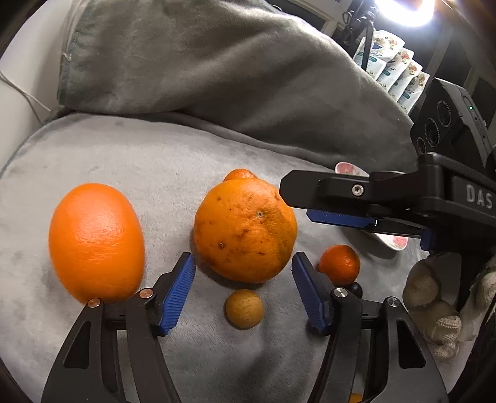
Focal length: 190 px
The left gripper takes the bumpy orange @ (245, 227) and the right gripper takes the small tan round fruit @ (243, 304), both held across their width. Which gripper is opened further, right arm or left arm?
left arm
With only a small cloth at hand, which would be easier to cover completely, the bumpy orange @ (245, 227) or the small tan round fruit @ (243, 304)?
the small tan round fruit
